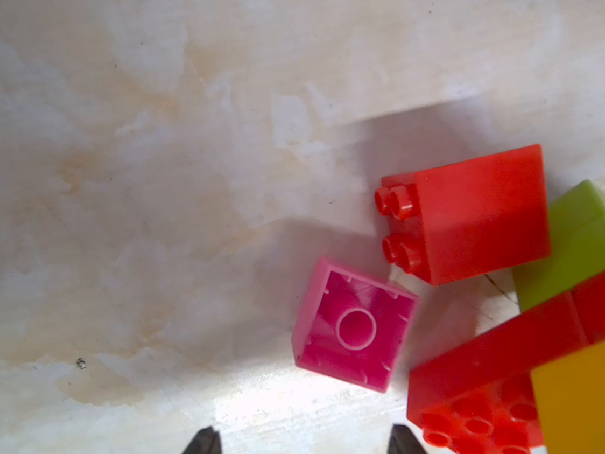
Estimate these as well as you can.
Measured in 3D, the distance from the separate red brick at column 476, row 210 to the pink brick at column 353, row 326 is 4.9 centimeters.
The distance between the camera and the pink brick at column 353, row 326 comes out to 11.5 centimeters.
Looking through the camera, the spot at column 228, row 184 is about 12.9 centimeters away.
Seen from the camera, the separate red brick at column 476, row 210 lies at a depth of 10.7 centimeters.
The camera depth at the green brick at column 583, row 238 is 11.0 centimeters.
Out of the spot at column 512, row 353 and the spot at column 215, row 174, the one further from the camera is the spot at column 215, row 174.
